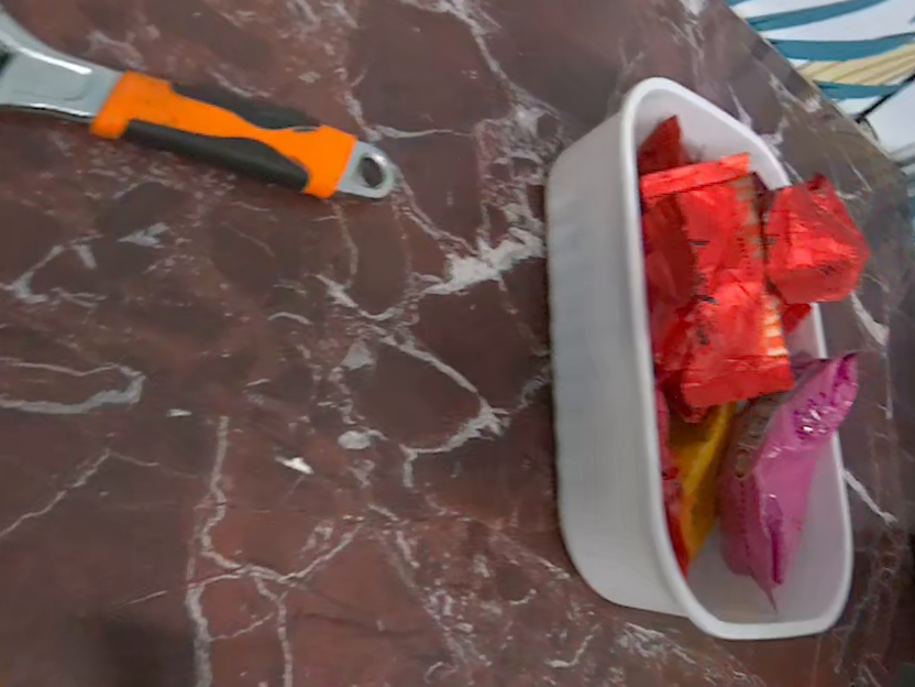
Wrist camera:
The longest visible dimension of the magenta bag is 0.101 m.
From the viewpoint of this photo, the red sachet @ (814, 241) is 0.353 m away.
